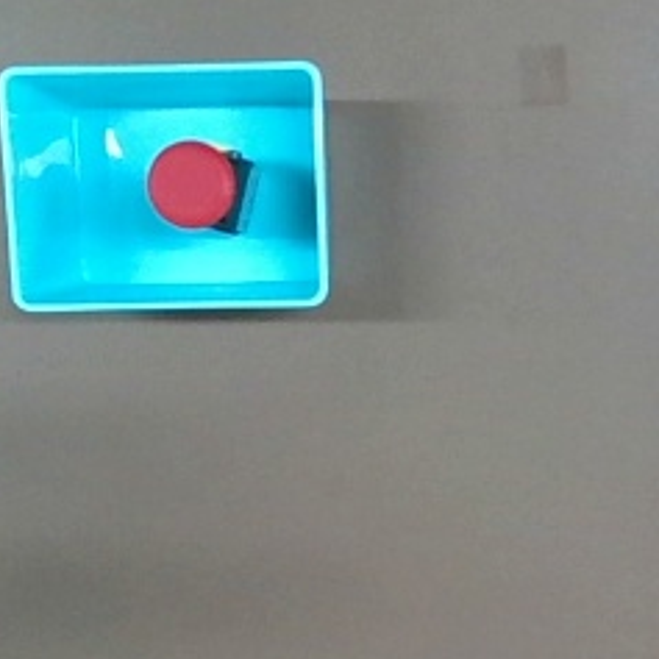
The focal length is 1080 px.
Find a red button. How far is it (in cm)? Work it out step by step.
Position in the image: (193, 184)
Endpoints: (148, 184), (237, 184)
Apparent size = 237 − 148 = 89 px
True size ≈ 3.9 cm
Depth = focal length × true size / apparent size = 1080 × 3.9 / 89 = 47.3 cm
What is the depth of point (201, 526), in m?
0.574
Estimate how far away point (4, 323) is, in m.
0.558
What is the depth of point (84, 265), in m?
0.547
